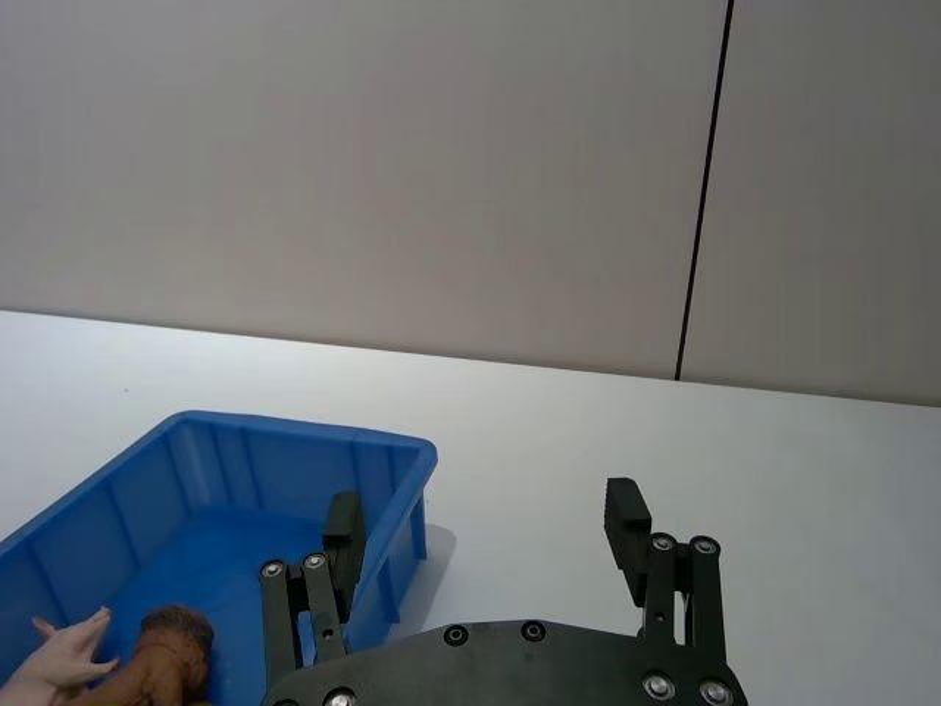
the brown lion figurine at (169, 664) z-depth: 25.1cm
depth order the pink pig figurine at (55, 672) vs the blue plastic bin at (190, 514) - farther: the blue plastic bin
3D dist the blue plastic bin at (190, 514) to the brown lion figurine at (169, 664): 13.2cm
